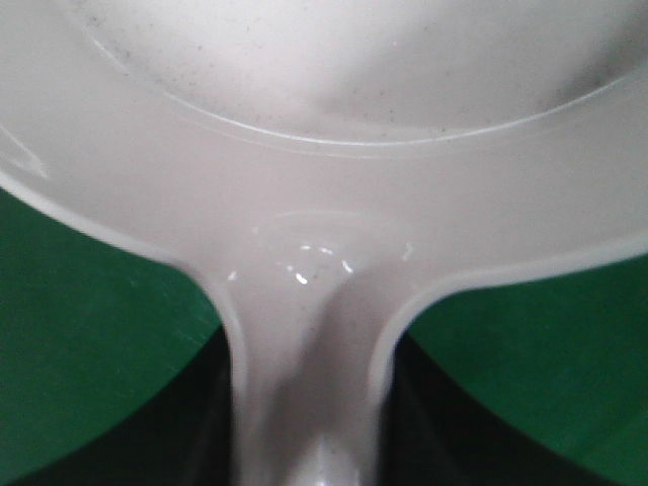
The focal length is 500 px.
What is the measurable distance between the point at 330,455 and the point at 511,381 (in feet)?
0.37

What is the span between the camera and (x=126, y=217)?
108 millimetres

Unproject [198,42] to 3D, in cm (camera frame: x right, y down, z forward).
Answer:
(-3.2, -5.3, 14.7)

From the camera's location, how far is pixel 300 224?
11.8cm

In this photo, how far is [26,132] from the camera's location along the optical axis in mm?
114

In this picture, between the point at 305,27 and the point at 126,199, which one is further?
the point at 305,27

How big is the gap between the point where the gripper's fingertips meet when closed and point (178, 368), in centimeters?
10.7

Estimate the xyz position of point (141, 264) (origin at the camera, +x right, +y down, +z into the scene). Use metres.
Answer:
(-0.063, 0.017, 0.190)

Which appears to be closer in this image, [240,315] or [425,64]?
[240,315]

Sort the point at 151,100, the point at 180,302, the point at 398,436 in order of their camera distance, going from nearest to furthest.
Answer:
the point at 398,436 → the point at 151,100 → the point at 180,302

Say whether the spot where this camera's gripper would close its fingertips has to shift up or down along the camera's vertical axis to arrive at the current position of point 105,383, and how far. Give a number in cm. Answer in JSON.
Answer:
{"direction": "down", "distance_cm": 4.1}

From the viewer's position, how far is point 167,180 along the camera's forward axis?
0.12 metres

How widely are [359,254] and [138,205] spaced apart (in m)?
0.05

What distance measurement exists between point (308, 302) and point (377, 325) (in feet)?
0.05

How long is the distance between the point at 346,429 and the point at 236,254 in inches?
1.65

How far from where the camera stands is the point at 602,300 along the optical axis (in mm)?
160

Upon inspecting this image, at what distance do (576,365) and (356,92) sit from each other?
11.9cm

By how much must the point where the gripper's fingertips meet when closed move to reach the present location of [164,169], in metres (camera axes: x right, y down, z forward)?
(-0.035, -0.043, 0.000)

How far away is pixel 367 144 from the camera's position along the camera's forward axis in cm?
14.7

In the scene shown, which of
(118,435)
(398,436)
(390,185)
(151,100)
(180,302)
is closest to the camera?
(118,435)

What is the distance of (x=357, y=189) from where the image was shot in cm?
12.6

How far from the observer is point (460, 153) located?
130mm

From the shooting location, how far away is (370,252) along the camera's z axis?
0.11 m

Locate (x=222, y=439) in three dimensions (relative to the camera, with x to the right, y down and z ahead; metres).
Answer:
(-0.016, 0.041, 0.093)

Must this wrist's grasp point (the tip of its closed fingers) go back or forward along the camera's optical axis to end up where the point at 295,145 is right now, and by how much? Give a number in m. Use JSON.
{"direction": "forward", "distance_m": 0.027}

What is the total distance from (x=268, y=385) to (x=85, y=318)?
14.2cm

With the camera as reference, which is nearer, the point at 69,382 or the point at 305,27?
the point at 305,27
